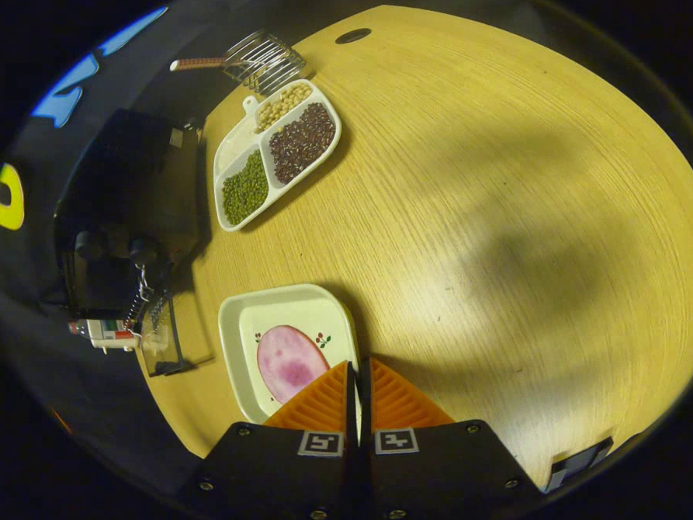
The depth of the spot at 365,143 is 16.3 centimetres.
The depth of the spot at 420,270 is 13.7 centimetres.
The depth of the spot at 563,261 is 9.3 centimetres.
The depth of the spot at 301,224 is 18.6 centimetres.
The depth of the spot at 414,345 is 13.3 centimetres.
